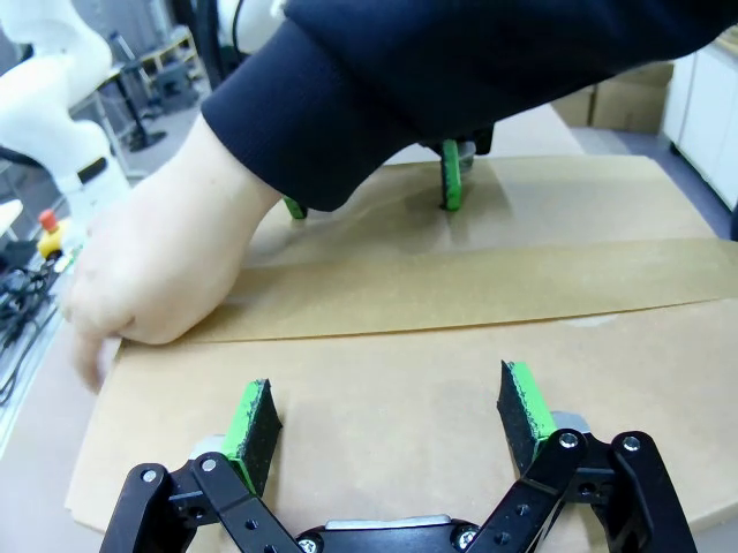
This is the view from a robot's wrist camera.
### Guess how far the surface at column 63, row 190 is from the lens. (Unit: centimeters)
52.6 cm

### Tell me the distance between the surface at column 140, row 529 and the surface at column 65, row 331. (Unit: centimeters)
38.5 cm

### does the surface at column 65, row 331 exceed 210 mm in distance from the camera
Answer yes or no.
yes

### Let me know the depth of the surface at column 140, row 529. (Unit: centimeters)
8.3 cm

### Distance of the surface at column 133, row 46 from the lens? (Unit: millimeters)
3390 mm

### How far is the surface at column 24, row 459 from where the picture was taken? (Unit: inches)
10.2 in

